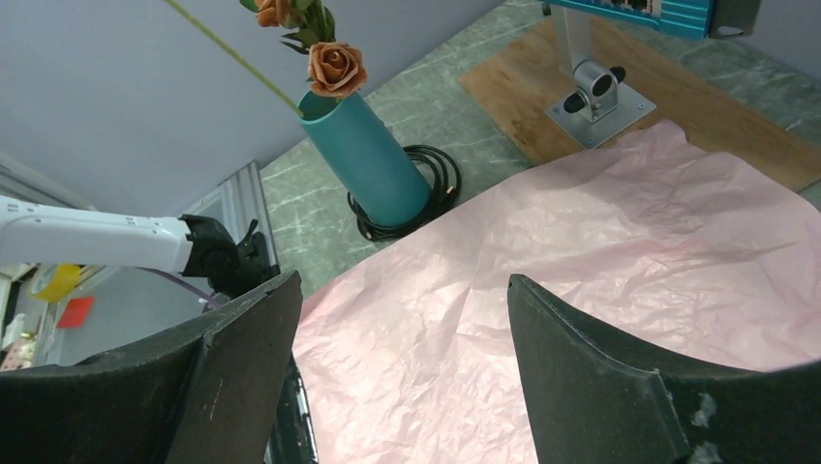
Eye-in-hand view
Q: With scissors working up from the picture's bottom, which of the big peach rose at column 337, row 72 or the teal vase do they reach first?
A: The teal vase
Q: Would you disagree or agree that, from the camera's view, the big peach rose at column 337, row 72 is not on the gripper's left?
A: Disagree
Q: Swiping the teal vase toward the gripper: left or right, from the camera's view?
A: Right
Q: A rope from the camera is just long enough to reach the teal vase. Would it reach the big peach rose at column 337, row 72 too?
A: Yes
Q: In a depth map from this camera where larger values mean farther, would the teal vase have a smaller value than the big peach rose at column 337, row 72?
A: No
